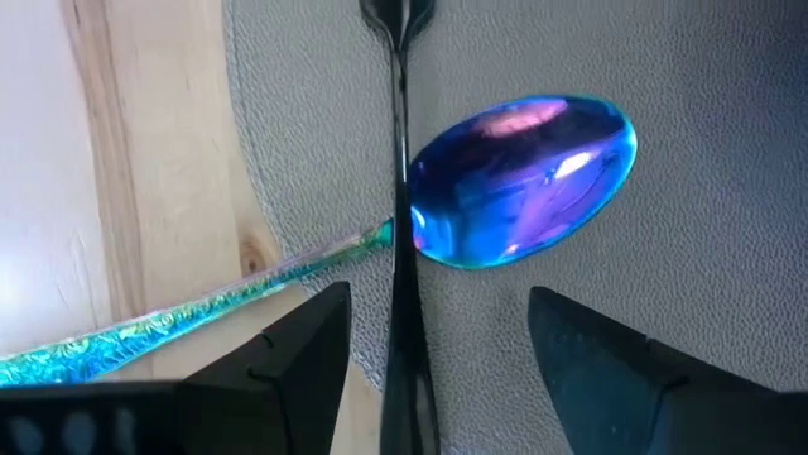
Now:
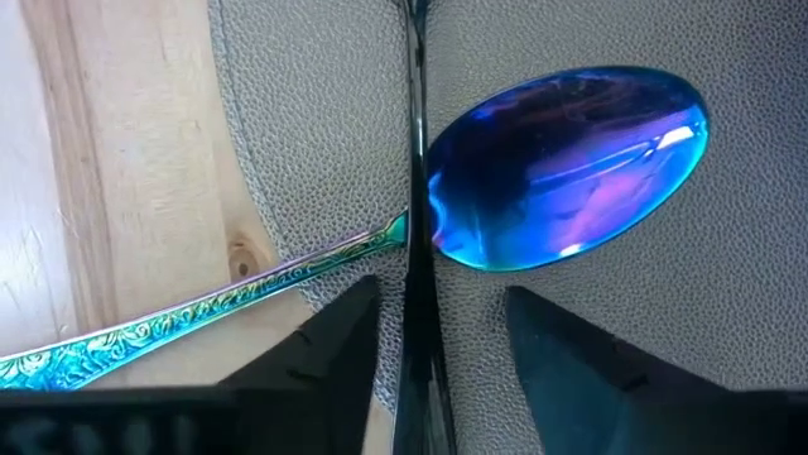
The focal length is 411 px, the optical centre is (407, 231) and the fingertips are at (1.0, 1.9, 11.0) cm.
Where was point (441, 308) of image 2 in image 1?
[423, 302]
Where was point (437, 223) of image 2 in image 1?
[418, 226]
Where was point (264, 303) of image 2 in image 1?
[271, 296]
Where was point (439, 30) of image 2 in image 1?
[419, 63]
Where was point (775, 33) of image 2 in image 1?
[706, 61]
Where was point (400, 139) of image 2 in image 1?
[386, 157]
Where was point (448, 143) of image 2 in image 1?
[426, 160]
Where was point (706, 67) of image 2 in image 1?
[647, 90]
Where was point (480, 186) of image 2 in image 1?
[453, 194]
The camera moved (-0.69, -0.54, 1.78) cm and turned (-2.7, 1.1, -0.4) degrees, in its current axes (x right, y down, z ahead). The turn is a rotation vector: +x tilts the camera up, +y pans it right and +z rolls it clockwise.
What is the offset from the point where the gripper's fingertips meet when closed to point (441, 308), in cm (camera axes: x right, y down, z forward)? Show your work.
In image 1: (423, 302)
Lens distortion: small
Corrected for the turn = (423, 302) rotated by (2.7, -1.1, 0.4) degrees = (415, 282)
Disparity in x = 415 - 441 = -26 px
Pixels from centre = 415 - 407 = 8 px
Depth = (focal length × move right - pixels from centre × move ahead) / disparity = (411 × (-0.69) - 8 × 1.78) / (-26) = (-283.59 - 14.24) / (-26) = -297.83 / (-26) = 11.5 cm
Right of the camera = (x - centre x) × depth / focal length = (441 - 407) × 11.5 / 411 = 1.0 cm
Down from the camera = (y - centre y) × depth / focal length = (308 - 231) × 11.5 / 411 = 2.2 cm
Offset = (right, down, depth) - fingertips = (1.0, 2.2, 11.5) - (1.0, 1.9, 11.0) = (0.0, 0.3, 0.5) cm
Between the fingers? yes
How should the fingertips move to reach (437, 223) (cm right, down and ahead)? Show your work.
In image 1: (418, 226)
Lens distortion: small
Corrected for the turn = (418, 226) rotated by (2.7, -1.1, 0.4) degrees = (410, 207)
Disparity in x = 410 - 437 = -27 px
Pixels from centre = 410 - 407 = 3 px
Depth = (focal length × move right - pixels from centre × move ahead) / disparity = (411 × (-0.69) - 3 × 1.78) / (-27) = (-283.59 - 5.34) / (-27) = -288.93 / (-27) = 10.7 cm
Right of the camera = (x - centre x) × depth / focal length = (437 - 407) × 10.7 / 411 = 0.8 cm
Down from the camera = (y - centre y) × depth / focal length = (223 - 231) × 10.7 / 411 = -0.2 cm
Offset = (right, down, depth) - fingertips = (0.8, -0.2, 10.7) - (1.0, 1.9, 11.0) = (-0.2, -2.1, -0.3) cm
Between the fingers? no
